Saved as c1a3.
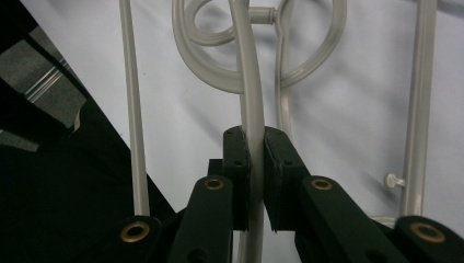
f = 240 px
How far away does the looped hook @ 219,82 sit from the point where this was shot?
4.4 in
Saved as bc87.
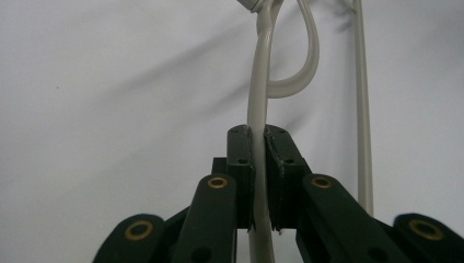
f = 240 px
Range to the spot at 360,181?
6.7 in
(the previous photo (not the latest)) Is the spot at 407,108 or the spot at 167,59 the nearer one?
the spot at 407,108
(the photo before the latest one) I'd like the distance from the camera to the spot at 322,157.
6.8 in
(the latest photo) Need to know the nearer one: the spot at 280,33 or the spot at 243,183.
the spot at 243,183
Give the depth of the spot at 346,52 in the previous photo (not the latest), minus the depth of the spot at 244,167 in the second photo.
4.6 in
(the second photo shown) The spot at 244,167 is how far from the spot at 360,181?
5.2 in
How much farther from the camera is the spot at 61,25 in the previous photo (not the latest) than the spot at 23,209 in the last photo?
5.9 in
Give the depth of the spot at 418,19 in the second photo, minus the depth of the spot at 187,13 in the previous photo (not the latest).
2.5 in
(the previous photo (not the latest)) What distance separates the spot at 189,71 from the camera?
8.8 in
